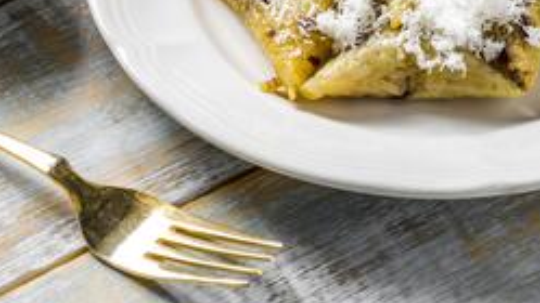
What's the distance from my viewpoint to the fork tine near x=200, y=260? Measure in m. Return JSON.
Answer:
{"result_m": 0.625}
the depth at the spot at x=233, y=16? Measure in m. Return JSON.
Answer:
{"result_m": 0.680}
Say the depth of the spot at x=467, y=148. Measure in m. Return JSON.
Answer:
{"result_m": 0.639}
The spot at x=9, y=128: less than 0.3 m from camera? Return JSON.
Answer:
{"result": false}
